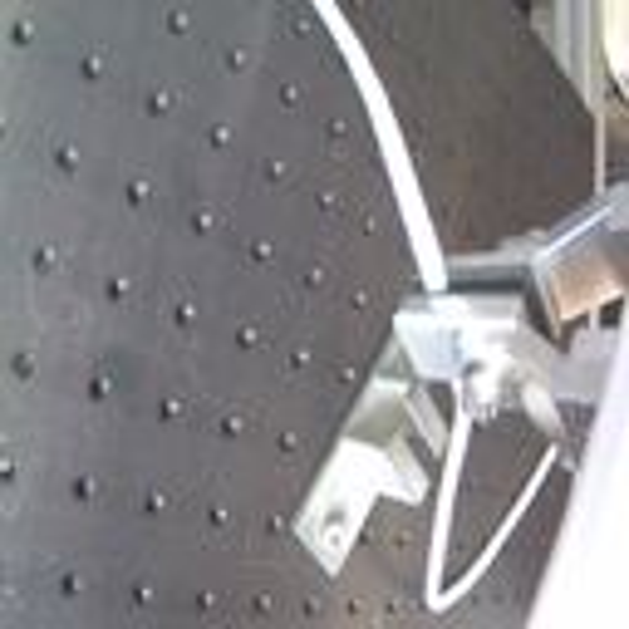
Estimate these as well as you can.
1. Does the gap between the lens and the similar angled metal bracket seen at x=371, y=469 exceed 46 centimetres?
no
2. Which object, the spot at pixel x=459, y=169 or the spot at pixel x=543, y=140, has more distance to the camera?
spot at pixel x=543, y=140
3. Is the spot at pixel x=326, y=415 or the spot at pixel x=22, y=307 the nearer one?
spot at pixel x=22, y=307
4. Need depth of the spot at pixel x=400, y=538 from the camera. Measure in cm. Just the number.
23.9
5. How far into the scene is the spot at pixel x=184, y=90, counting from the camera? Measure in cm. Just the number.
17.3
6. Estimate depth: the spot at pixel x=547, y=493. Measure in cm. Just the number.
32.2
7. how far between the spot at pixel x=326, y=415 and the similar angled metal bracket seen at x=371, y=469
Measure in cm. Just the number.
2.5
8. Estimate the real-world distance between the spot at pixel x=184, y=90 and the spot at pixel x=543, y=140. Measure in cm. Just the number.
25.5
